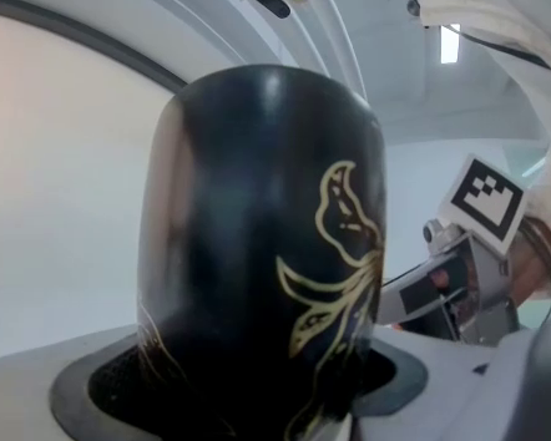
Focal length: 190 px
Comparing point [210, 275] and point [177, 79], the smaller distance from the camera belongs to point [210, 275].
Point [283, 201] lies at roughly 76 mm from the camera.
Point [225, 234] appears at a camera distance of 75 mm.
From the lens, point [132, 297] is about 671 mm away.
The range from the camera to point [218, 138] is 76 mm.
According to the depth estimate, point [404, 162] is 2513 mm from the camera.
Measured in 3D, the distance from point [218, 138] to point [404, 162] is 3213 mm.
